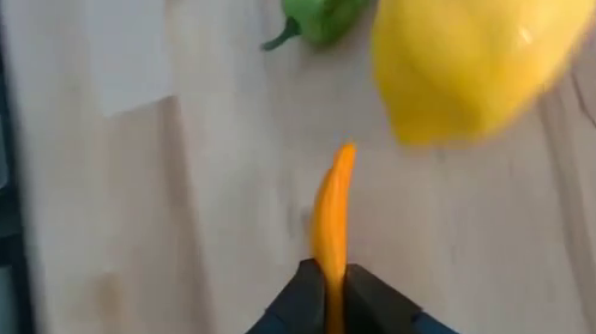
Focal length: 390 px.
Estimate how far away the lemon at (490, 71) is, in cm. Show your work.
Actual span ≈ 4.2 cm
Opposite edges: (374, 71), (561, 71)
Span in the image = 561 − 374 = 187 px
Distance from the camera = focal length × actual span ÷ span in the image = 390 × 4.2 ÷ 187 = 8.8 cm
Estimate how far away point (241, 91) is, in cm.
15.0
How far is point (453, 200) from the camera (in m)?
0.126
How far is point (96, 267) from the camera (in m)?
0.175
